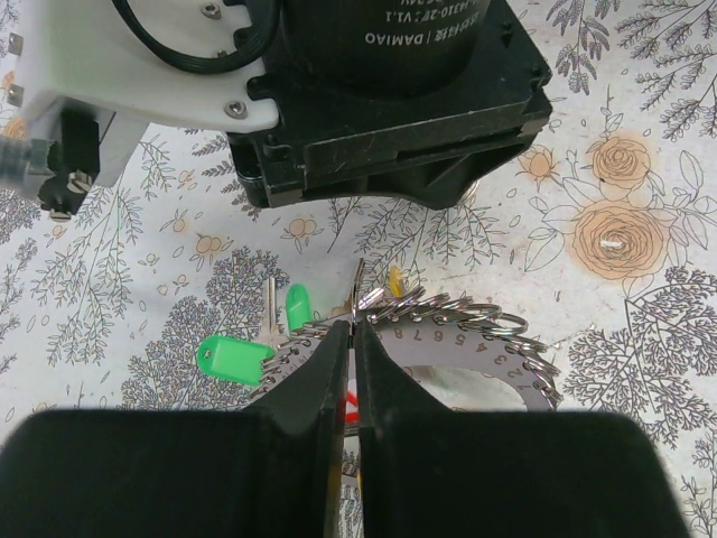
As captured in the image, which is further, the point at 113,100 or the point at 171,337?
the point at 171,337

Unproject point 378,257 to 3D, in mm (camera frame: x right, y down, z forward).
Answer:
(9, -9, 233)

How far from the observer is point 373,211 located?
240 mm

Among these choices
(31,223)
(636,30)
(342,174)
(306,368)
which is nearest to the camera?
(306,368)

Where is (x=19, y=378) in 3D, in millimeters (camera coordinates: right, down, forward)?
(-213, 65, 269)

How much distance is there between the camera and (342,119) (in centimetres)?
11.4

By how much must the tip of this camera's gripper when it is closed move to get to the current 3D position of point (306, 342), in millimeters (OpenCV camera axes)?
(-16, 6, 10)

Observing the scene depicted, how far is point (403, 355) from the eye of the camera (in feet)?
0.494

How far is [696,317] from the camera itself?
0.620 ft

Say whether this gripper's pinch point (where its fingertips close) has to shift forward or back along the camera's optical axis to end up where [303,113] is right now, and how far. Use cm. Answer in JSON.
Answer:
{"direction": "back", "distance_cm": 3.5}

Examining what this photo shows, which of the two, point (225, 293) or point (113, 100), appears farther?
point (225, 293)

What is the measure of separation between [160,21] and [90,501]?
0.127 metres

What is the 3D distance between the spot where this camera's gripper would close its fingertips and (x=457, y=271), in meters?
0.091

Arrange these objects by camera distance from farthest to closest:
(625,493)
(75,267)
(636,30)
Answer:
(75,267)
(636,30)
(625,493)

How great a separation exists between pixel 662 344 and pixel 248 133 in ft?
0.627

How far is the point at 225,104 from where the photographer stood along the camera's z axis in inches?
4.50

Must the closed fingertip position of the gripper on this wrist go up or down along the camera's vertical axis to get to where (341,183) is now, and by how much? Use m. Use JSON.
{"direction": "up", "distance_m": 0.050}

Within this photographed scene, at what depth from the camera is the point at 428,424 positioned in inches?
1.31

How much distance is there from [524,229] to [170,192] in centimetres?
21.5

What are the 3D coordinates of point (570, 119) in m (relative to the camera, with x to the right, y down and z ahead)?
(0.110, -0.081, 0.227)

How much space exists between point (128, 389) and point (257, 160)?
0.615 ft

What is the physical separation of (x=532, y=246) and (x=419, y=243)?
0.184 ft

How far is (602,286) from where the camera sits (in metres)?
0.202

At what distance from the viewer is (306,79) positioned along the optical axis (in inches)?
4.63

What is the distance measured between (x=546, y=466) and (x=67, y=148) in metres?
0.126

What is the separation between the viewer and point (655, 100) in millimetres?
219

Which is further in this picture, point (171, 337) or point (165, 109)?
point (171, 337)
